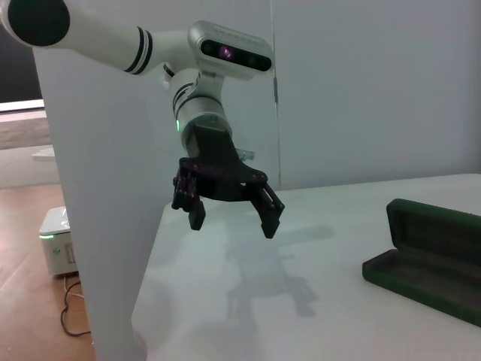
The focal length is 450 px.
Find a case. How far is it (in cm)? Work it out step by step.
Pixel: (432, 256)
Opposite edges: (419, 301), (456, 210)
Size in pixels = √((456 - 419)² + (301 - 210)²) = 98 px
Physical size ≈ 11.1 cm
Depth = focal length × physical size / size in pixels = 450 × 11.1 / 98 = 51.0 cm
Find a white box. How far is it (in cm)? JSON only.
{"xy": [59, 241], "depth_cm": 198.7}
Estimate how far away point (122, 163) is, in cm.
76.4
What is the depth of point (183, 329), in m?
0.435
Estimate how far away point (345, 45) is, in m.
0.767
